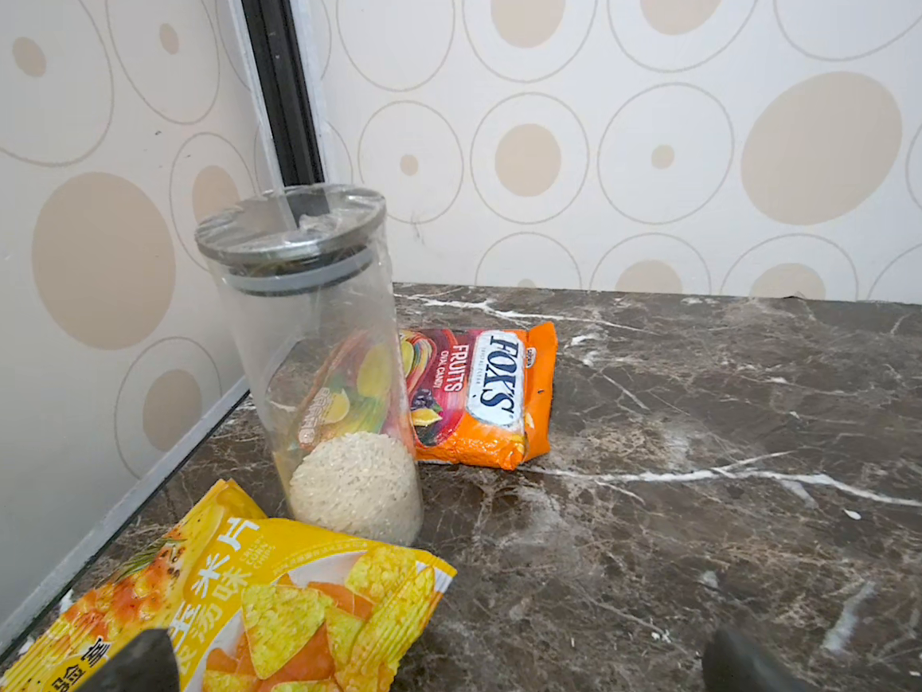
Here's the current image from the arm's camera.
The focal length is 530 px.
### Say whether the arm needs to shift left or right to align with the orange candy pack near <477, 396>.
Looks like right.

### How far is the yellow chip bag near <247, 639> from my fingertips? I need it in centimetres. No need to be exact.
Distance is 12 centimeters.

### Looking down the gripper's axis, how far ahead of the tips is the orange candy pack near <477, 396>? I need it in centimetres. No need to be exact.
Roughly 20 centimeters.

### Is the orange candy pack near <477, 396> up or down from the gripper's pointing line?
Shift down.

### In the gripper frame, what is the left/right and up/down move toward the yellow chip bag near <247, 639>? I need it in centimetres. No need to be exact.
Go 7 centimeters to the left and 8 centimeters down.

